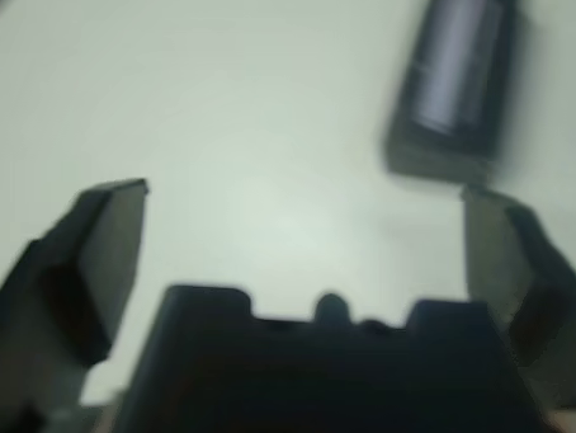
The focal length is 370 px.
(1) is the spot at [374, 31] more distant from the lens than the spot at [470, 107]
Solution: Yes
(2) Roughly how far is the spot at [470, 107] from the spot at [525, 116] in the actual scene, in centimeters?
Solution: 3.3 cm
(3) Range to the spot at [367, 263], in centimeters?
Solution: 17.6 cm
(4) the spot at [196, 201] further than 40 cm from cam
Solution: No
